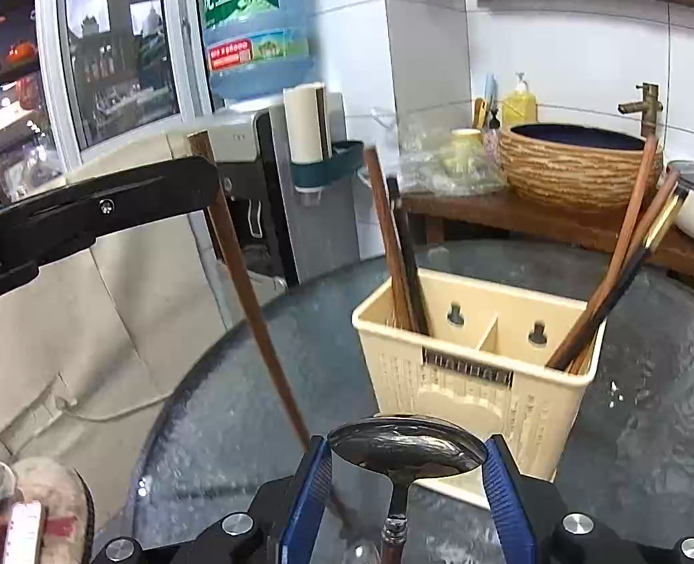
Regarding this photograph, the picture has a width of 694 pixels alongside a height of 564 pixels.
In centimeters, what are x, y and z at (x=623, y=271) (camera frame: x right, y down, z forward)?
(15.2, -1.0, 19.3)

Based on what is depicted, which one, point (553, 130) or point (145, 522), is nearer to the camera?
point (145, 522)

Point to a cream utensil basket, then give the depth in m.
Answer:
(473, 375), 0.212 m

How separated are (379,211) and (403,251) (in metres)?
0.033

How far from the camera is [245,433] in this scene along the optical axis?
38.9 centimetres

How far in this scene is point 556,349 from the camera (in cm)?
23.0

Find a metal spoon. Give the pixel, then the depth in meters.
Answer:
(406, 453), 0.110 meters

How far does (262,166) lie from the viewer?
0.876 m

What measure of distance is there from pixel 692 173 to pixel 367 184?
2.393ft

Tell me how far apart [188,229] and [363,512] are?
101.2cm

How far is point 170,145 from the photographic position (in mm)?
1032

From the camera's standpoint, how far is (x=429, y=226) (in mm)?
963

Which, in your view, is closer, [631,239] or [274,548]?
[274,548]

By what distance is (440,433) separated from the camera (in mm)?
110

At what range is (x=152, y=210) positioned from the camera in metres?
0.118

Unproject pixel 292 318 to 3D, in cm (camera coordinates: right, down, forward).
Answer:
(-7.5, 4.8, 56.3)

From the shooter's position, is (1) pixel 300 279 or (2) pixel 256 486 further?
(1) pixel 300 279

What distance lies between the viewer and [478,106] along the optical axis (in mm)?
1113

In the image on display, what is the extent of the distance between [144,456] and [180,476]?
0.063 metres
